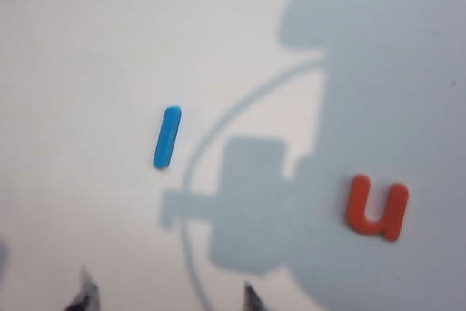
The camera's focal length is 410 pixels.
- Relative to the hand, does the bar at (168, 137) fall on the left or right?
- I'd say left.
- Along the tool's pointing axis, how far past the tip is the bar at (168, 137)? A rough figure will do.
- Roughly 11 centimetres.
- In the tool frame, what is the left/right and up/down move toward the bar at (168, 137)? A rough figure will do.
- It's 1 centimetre to the left and 3 centimetres down in the gripper's frame.
